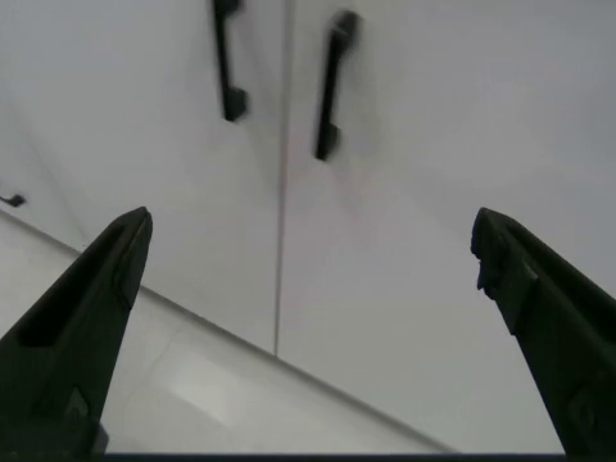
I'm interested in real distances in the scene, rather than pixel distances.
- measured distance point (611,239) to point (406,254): 14 cm
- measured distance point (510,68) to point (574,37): 3 cm
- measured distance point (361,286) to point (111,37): 32 cm
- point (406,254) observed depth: 36 cm
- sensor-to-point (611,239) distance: 26 cm
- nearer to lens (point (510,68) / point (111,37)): point (510,68)
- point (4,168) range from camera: 68 cm
